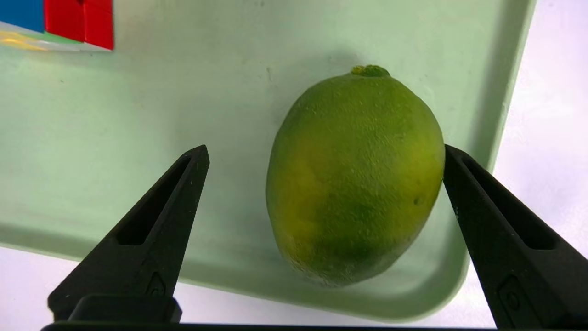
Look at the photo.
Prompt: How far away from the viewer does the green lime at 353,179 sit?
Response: Approx. 8.7 centimeters.

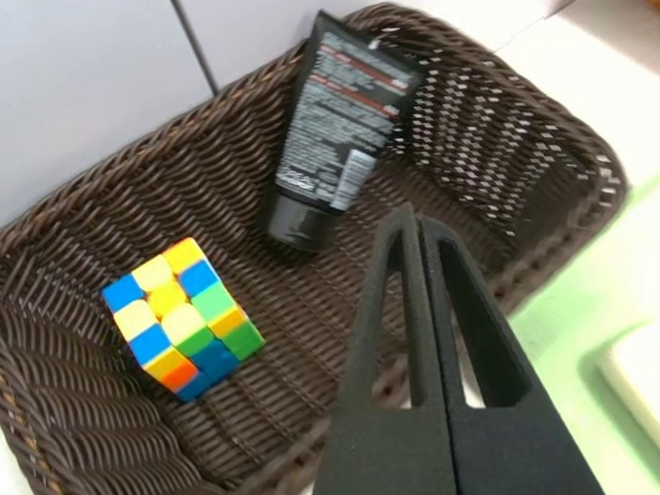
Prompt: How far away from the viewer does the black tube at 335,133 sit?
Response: Approx. 33.7 centimeters.

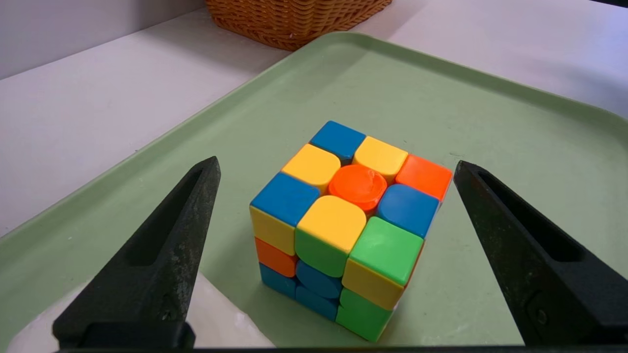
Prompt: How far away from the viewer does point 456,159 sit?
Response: Approx. 20.8 centimeters.

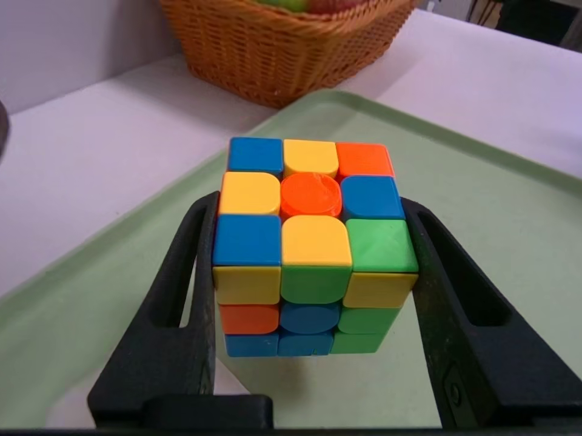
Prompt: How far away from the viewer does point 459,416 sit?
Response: Approx. 8.5 centimeters.

